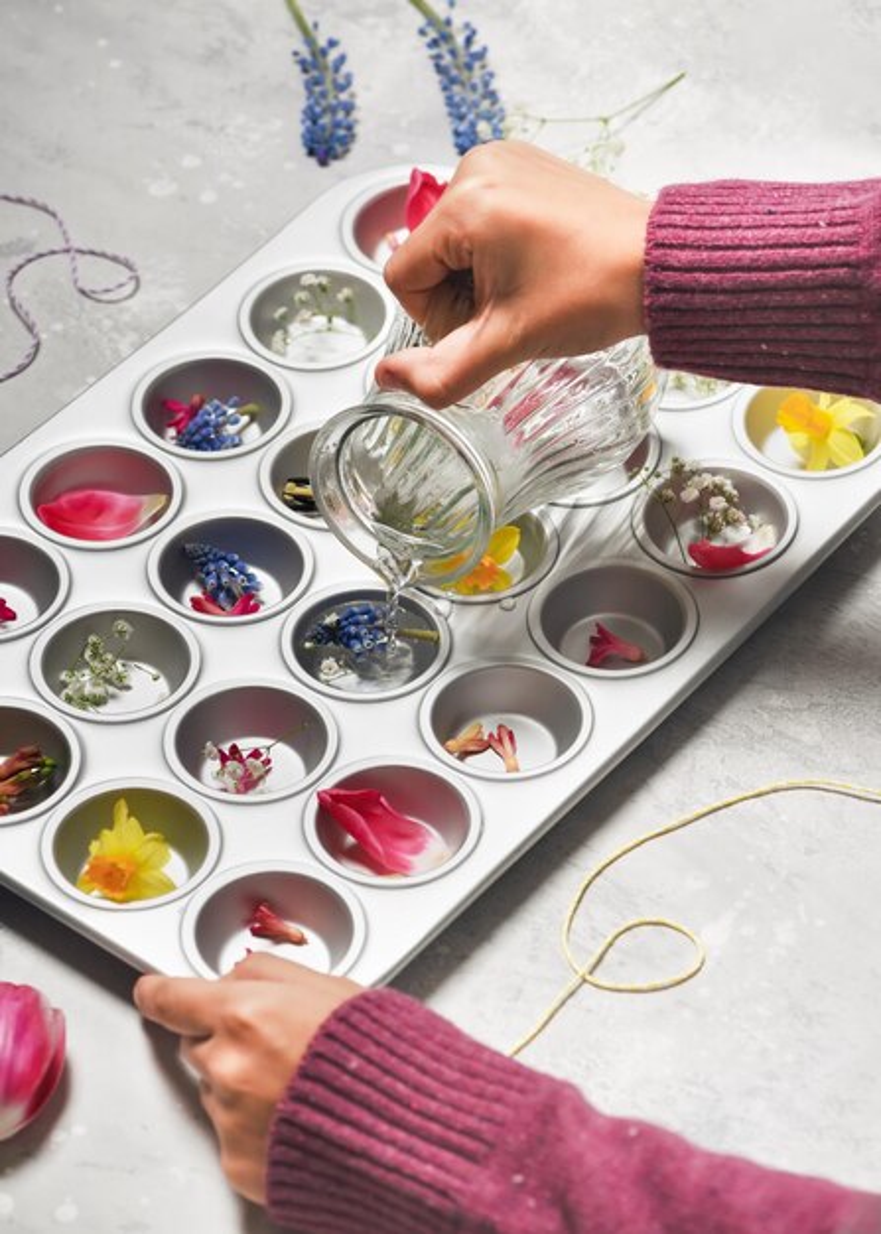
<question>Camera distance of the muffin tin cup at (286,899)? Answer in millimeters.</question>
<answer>905</answer>
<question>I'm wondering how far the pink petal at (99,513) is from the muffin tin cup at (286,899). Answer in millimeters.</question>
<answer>168</answer>
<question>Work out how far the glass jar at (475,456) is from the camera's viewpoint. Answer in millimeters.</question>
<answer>910</answer>
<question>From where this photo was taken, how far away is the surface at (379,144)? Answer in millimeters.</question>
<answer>1154</answer>
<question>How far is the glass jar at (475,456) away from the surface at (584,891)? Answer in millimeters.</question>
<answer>133</answer>
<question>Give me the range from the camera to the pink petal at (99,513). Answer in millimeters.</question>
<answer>1006</answer>
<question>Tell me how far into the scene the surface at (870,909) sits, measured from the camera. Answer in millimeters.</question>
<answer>908</answer>
